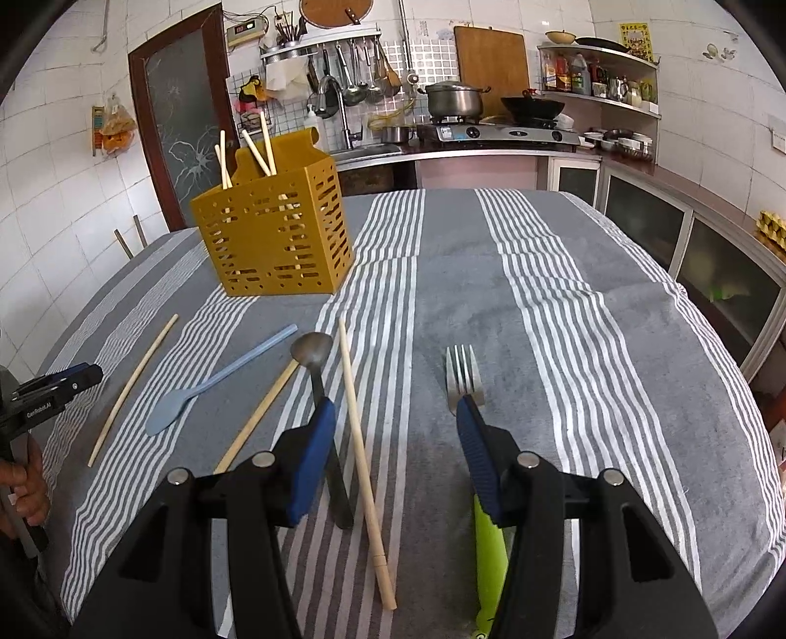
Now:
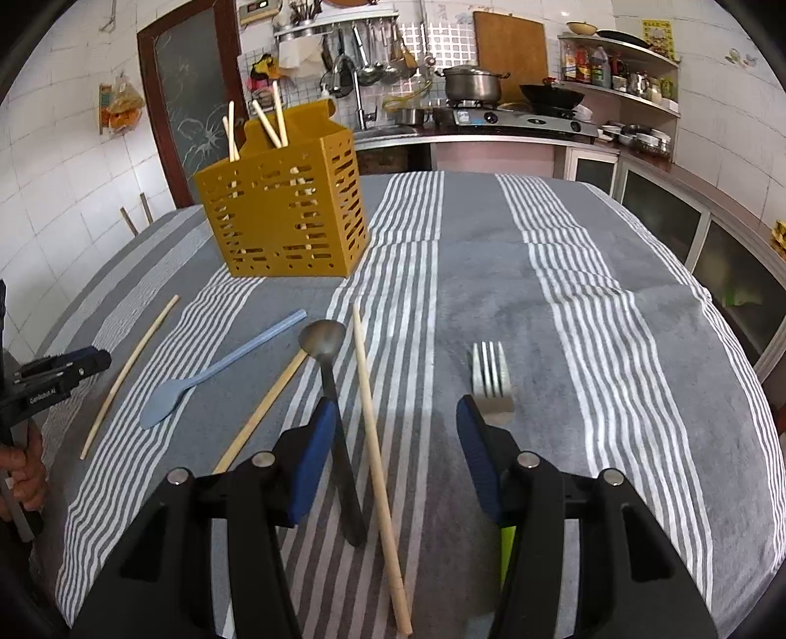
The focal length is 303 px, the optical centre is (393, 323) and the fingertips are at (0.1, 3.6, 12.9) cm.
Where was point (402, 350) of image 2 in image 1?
[383, 357]
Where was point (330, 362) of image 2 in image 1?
[319, 369]
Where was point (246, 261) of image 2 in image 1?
[241, 282]
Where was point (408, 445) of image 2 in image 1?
[389, 439]
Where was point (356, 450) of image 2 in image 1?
[343, 445]
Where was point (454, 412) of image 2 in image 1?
[438, 411]
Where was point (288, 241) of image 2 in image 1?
[278, 262]
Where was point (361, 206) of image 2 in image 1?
[345, 227]
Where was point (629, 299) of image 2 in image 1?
[598, 299]
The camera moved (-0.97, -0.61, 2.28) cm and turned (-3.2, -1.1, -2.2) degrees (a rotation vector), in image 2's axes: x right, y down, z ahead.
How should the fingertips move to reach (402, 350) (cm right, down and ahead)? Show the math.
In image 1: (383, 357)
Lens distortion: small
Without the rotation = (383, 357) rotated by (3.2, 1.1, 2.2) degrees = (388, 340)
Parallax in x = 388 − 402 = -14 px
Pixels from centre = 388 − 393 = -5 px
Depth = (focal length × move right − pixels from centre × move ahead) / parallax = (303 × (-0.97) − (-5) × 2.28) / (-14) = (-293.91 − (-11.4)) / (-14) = -282.51 / (-14) = 20.2 cm
Right of the camera = (x − centre x) × depth / focal length = (402 − 393) × 20.2 / 303 = 0.6 cm
Down from the camera = (y − centre y) × depth / focal length = (350 − 323) × 20.2 / 303 = 1.8 cm
Offset = (right, down, depth) − fingertips = (0.6, 1.8, 20.2) − (0.1, 3.6, 12.9) = (0.5, -1.8, 7.3) cm
Between the fingers? no
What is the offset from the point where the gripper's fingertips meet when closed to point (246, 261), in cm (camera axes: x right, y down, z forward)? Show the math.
In image 1: (241, 282)
Lens distortion: too large to triangulate
Estimated depth ≈ 28.9 cm
Right of the camera ≈ -15.5 cm
Down from the camera ≈ -6.5 cm
Offset = (right, down, depth) − fingertips = (-15.5, -6.5, 28.9) − (0.1, 3.6, 12.9) = (-15.6, -10.1, 16.0) cm
Between the fingers? no
